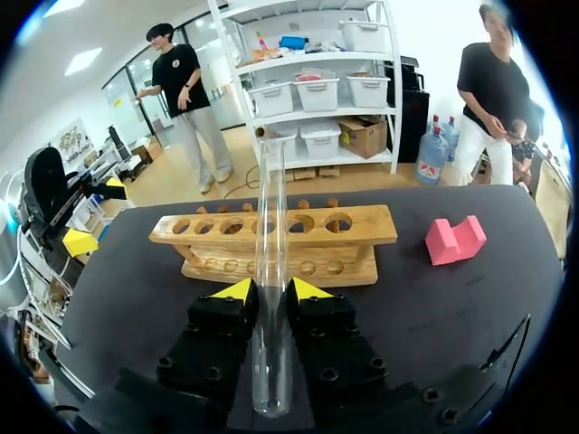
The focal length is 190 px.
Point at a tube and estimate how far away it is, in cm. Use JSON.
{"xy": [272, 334], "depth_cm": 8.9}
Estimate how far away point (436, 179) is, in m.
1.174
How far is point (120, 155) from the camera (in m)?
2.629
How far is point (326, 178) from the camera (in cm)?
155.9
